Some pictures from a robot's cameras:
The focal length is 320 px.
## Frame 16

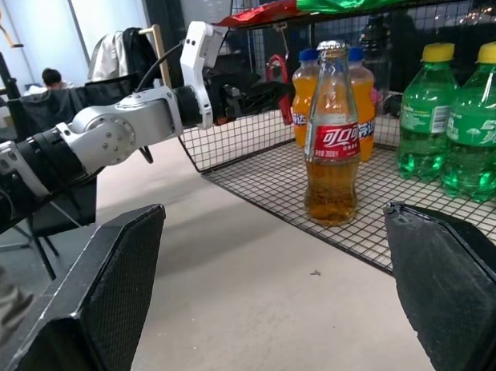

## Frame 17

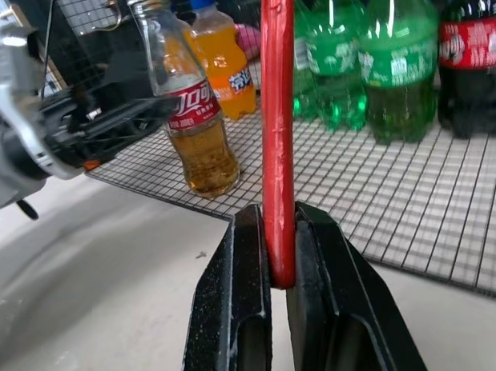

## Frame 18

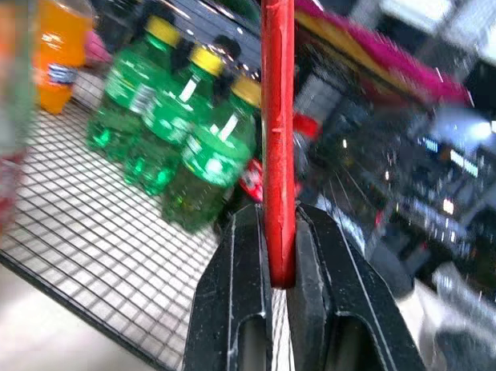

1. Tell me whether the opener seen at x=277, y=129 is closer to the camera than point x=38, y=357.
Yes
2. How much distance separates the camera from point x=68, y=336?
16.9 centimeters
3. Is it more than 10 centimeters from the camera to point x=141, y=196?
Yes
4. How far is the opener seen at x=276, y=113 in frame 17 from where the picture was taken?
7.7 centimeters
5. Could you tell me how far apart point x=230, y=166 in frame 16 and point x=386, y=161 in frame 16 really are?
23.9 centimeters
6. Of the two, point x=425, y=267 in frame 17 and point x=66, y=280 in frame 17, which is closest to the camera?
Point x=425, y=267 in frame 17
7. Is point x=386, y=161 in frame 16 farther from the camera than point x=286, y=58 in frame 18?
Yes
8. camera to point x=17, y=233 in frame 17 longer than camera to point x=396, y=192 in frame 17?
Yes
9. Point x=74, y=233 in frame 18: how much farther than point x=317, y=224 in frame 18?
15.1 centimeters
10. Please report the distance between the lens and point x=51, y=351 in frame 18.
15.8 centimeters
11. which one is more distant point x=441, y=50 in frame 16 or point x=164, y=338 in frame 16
Point x=441, y=50 in frame 16
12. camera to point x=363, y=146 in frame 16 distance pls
44.8 centimeters
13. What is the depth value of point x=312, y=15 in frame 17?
29.9 centimeters
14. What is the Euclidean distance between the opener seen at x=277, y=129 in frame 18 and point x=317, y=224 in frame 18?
2.6 centimeters
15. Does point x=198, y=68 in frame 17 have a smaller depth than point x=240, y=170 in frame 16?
Yes
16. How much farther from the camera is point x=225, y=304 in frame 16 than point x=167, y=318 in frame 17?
4.0 centimeters
